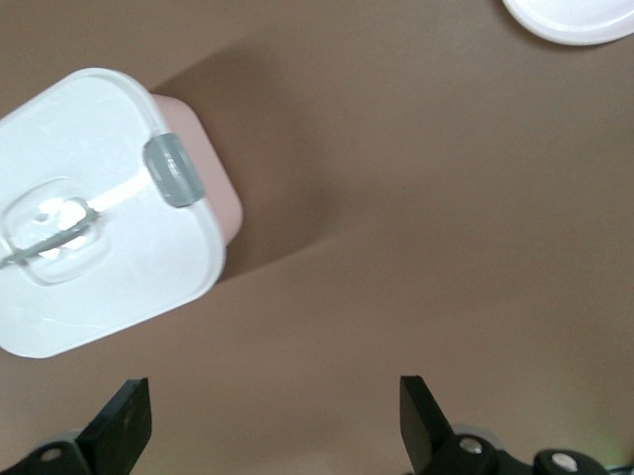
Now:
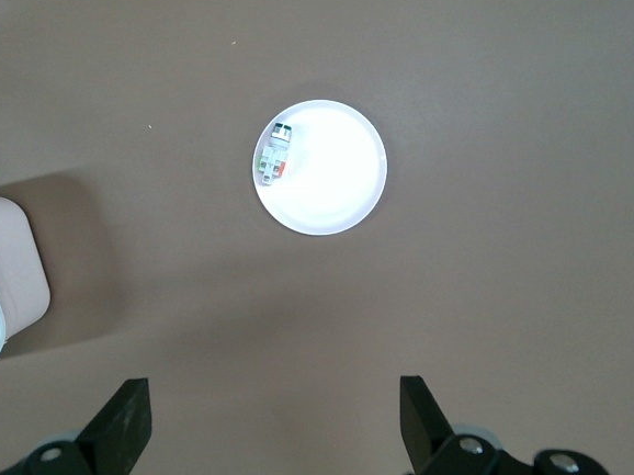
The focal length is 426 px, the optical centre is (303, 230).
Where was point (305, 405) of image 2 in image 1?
[590, 292]
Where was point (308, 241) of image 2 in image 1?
[585, 61]
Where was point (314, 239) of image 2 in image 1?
[598, 53]
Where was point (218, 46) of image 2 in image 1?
out of view
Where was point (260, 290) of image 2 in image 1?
[513, 146]
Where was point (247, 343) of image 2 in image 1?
[500, 223]
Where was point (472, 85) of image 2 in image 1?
out of view
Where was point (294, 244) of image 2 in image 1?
[561, 68]
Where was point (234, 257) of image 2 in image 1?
[470, 108]
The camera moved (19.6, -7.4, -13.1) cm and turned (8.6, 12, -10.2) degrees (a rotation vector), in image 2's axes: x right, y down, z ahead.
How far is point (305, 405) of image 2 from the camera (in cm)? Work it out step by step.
In image 1: (590, 292)
Lens distortion: small
Without the rotation = (590, 292) rotated by (-8.6, -12, 10.2) degrees = (464, 389)
Disparity in x = 464 - 305 = 159 px
Pixels from centre = 464 - 303 = 161 px
Depth = (focal length · move right - pixels from centre · move ahead) / disparity = (426 · 19.6 - 161 · (-13.1)) / 159 = (8349.6 - (-2109.1)) / 159 = 10458.7 / 159 = 65.8 cm
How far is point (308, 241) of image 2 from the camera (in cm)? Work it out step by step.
In image 1: (585, 61)
Lens distortion: small
Without the rotation = (585, 61) rotated by (-8.6, -12, 10.2) degrees = (480, 182)
Disparity in x = 480 - 308 = 172 px
Pixels from centre = 480 - 303 = 177 px
Depth = (focal length · move right - pixels from centre · move ahead) / disparity = (426 · 19.6 - 177 · (-13.1)) / 172 = (8349.6 - (-2318.7)) / 172 = 10668.3 / 172 = 62.0 cm
